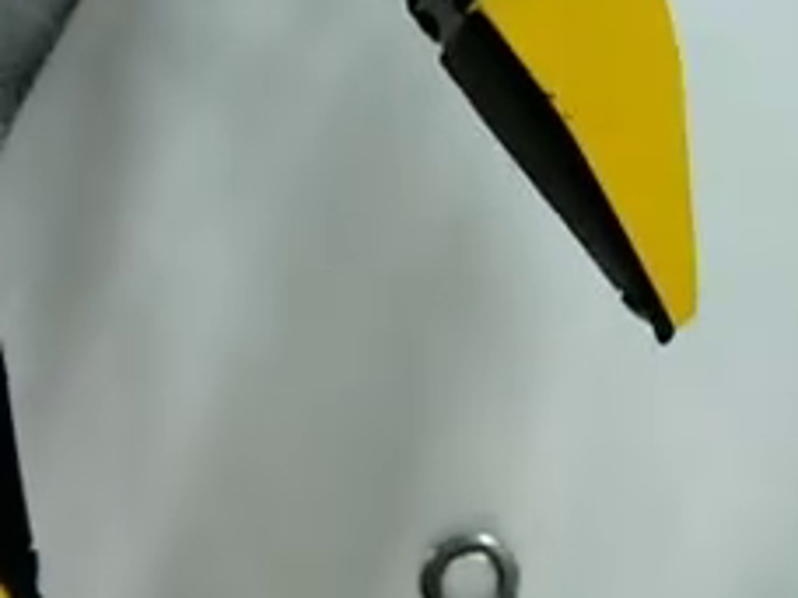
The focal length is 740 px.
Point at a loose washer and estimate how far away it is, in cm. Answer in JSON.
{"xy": [470, 582], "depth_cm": 13.9}
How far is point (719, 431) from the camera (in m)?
0.14
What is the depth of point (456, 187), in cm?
15.3
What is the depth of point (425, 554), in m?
0.14
